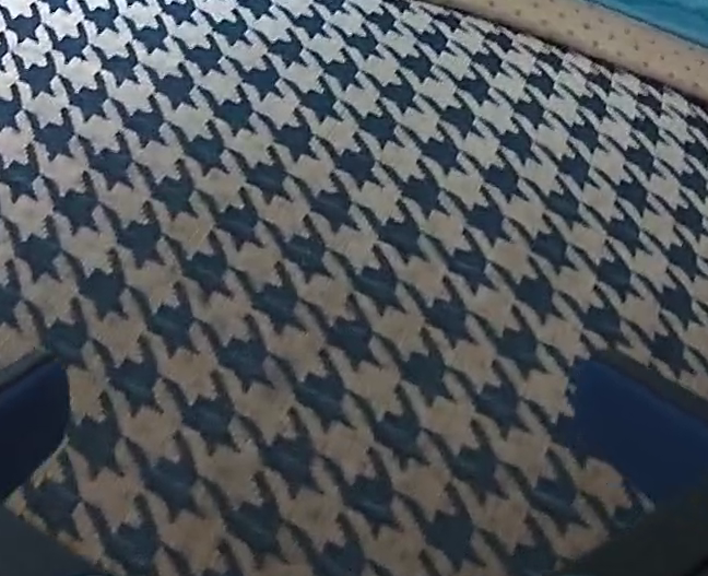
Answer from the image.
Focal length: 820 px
Checking: how far is the spot at 372,244 from my camera right now (m)? Reply in plain English. Answer: Roughly 0.267 m from the viewpoint.
Using depth, how far is the spot at 317,488 from the spot at 210,167 (m)? Reply in plain English. Answer: roughly 0.118 m
Which is the more faraway one, the spot at 635,107 or the spot at 360,317? Reply in plain English. Answer: The spot at 635,107 is the farther one.
